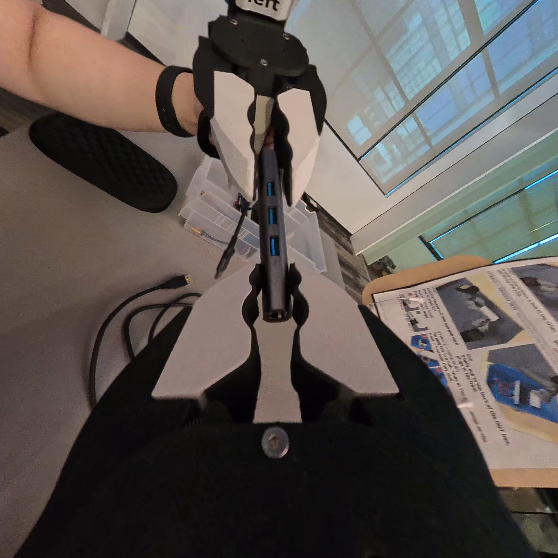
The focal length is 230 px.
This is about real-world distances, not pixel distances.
distance from pixel (184, 38) to pixel (557, 79) is roughly 3.571 meters
The image puts pixel (184, 38) at a depth of 2.014 meters.
The Euclidean distance from pixel (196, 516) to pixel (536, 437) measures 0.442 meters.
The front-to-back separation from pixel (536, 437) back to pixel (557, 79) is 2.022 meters.
The distance between the lens and pixel (432, 395) is 0.063 meters.
From where the picture was taken, pixel (86, 164) is about 0.328 meters away.
